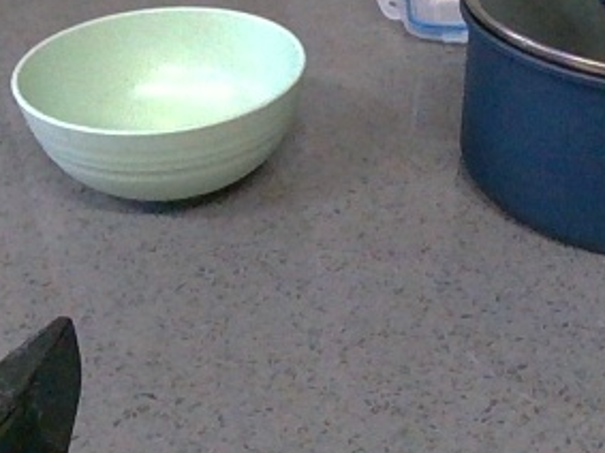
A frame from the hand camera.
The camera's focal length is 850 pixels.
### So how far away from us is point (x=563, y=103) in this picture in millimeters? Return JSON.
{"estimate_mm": 327}

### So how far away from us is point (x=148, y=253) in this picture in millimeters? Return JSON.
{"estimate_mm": 371}

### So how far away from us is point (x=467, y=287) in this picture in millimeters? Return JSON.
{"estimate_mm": 346}

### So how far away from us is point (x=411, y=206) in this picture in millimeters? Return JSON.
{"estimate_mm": 394}

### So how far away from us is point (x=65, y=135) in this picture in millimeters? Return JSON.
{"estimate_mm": 354}

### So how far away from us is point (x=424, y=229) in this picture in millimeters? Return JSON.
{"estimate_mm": 379}

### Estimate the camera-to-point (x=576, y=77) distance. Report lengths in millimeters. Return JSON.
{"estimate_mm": 314}

